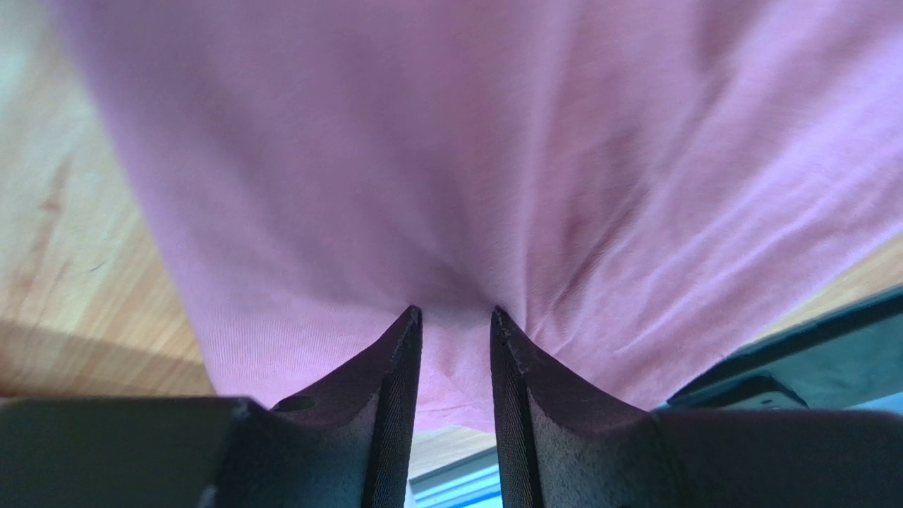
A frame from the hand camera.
What direction, left or right, puts the gripper in line with the cloth at pixel (x=609, y=166)?
right
I'd like the distance from the camera to the cloth at pixel (x=609, y=166). I need it in meters. Round it. Leave out the unit.
0.12
